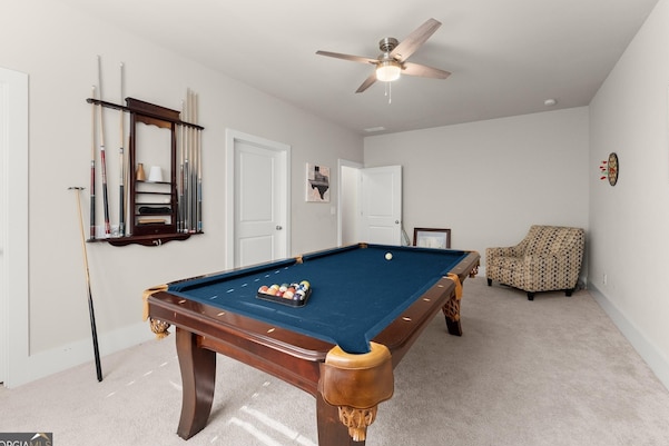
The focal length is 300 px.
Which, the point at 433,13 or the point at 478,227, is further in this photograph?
the point at 478,227

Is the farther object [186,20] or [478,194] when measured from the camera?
[478,194]

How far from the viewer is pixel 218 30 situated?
7.81 feet

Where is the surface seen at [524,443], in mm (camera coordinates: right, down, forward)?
(898, 1039, 1411)

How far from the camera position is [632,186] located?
2.52 metres

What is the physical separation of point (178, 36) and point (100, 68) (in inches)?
25.4

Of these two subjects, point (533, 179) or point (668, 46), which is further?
point (533, 179)

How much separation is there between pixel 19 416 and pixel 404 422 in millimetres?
2069

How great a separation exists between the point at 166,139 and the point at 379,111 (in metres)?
2.84

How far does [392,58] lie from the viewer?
87.8 inches

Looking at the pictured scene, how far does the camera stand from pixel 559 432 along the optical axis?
1481 mm

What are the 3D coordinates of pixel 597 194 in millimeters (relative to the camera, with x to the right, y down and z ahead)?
(3268, -361, 3662)

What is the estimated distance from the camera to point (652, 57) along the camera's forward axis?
212cm

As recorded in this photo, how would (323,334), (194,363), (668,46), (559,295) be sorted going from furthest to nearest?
(559,295) → (668,46) → (194,363) → (323,334)

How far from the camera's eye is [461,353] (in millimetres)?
2299

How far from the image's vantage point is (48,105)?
2.05 metres

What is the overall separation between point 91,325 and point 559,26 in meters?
4.08

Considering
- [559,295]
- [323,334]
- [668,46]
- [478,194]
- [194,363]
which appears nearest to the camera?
[323,334]

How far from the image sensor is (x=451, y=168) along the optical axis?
16.6ft

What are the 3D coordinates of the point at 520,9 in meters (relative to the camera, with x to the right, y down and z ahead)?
(1.31, -1.51, 2.07)

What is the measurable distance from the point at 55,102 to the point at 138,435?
7.20 feet

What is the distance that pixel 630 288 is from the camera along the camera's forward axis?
2578mm

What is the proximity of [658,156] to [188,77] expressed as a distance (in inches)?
152
